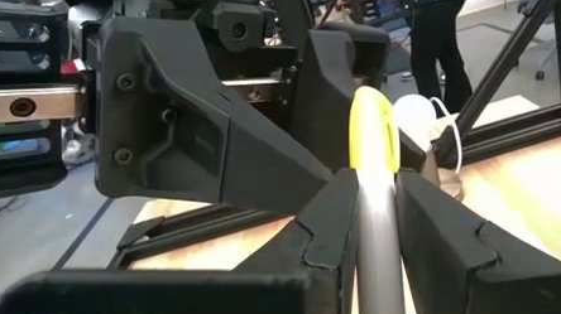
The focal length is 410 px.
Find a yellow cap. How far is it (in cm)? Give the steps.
Pixel: (373, 127)
Edges: (350, 129), (397, 129)
Size in the image = 397 - 350 = 47 px
Real size: about 1.4 cm
Distance from the camera = focal length * real size / size in the image = 410 * 1.4 / 47 = 12.2 cm
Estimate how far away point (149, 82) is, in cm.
12.3
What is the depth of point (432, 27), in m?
2.023
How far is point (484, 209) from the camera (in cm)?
51.7
